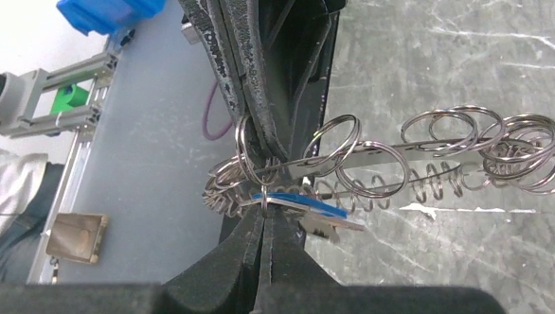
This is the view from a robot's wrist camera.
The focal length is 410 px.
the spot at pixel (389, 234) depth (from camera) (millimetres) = 388
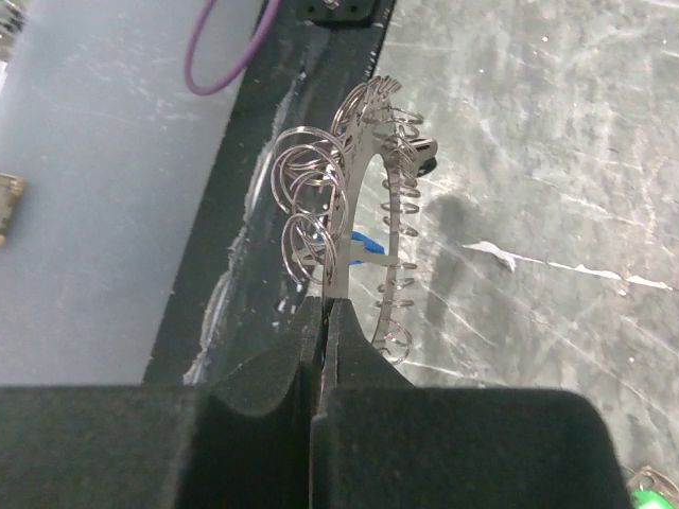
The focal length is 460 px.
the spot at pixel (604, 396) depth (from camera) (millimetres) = 247
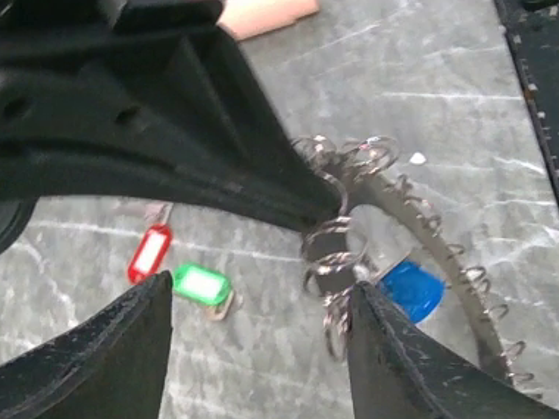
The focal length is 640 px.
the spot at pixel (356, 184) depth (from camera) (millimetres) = 271
